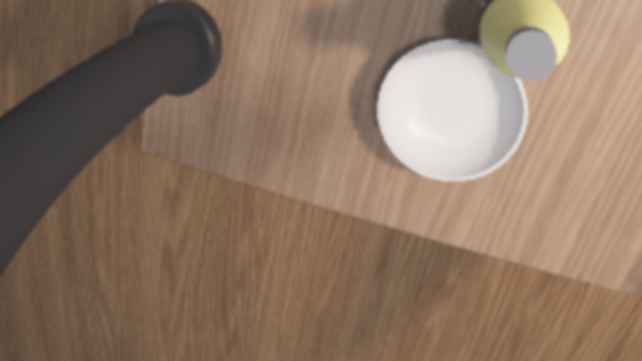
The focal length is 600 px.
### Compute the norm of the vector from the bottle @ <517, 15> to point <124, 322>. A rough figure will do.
1.59 m.

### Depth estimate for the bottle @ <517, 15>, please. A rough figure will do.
0.34 m.

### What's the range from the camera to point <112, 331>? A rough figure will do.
1.71 m.

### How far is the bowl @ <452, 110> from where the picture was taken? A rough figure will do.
0.52 m.

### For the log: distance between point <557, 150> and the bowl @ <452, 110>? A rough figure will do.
0.10 m.

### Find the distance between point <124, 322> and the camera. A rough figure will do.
1.68 m.

